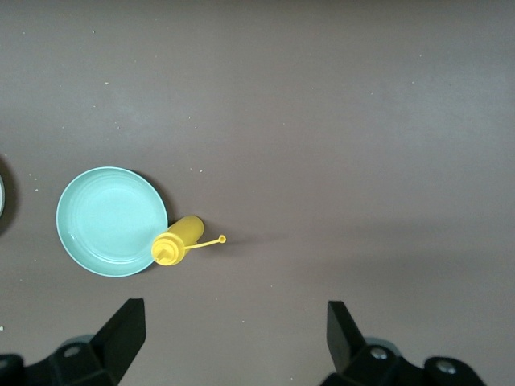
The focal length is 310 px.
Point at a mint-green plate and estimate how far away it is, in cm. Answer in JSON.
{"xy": [111, 212], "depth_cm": 56.2}
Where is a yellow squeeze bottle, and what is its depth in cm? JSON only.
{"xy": [174, 243], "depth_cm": 41.9}
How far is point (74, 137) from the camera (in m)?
0.552
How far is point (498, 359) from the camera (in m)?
0.589
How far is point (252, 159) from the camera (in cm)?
55.0
